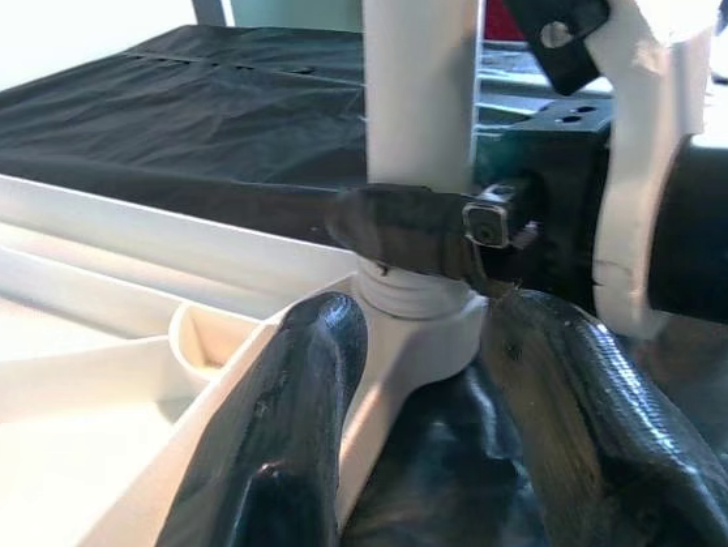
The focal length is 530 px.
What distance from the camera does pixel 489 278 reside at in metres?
0.14

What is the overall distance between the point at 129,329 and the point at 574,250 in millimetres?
190

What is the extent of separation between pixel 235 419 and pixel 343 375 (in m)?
0.02

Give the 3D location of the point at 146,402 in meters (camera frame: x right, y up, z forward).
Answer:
(-0.086, -0.051, 0.212)

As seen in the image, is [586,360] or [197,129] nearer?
[586,360]

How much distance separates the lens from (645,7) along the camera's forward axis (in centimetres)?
10.6

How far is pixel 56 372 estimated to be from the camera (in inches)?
7.96

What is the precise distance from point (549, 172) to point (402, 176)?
0.05 meters

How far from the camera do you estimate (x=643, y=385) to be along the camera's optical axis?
0.212 ft

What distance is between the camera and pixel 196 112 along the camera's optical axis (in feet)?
1.73

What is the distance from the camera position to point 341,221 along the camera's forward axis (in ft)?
0.60

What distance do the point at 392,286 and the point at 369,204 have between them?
3.4 centimetres

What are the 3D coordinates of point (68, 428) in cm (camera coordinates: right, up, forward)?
(-11.6, -6.1, 20.9)

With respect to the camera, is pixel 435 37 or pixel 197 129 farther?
pixel 197 129

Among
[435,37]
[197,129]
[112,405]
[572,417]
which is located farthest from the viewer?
[197,129]

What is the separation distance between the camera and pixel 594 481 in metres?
0.06

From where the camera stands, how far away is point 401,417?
20.5 centimetres

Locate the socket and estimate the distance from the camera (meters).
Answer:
(418, 324), 0.197 meters
